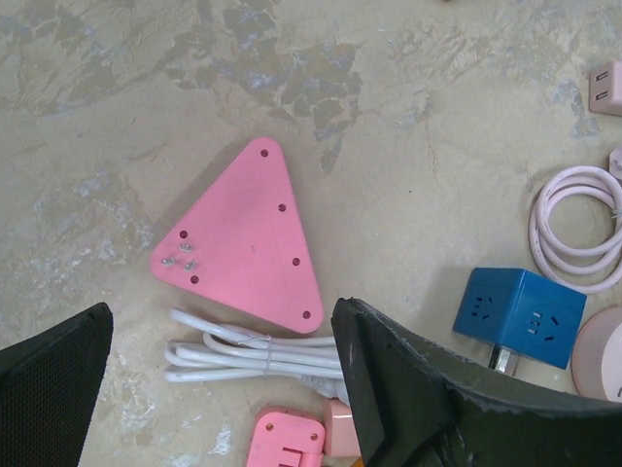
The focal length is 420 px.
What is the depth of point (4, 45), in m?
0.333
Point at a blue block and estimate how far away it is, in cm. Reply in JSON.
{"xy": [522, 311], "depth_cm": 30.0}
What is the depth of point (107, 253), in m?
0.331
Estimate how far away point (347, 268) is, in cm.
35.0
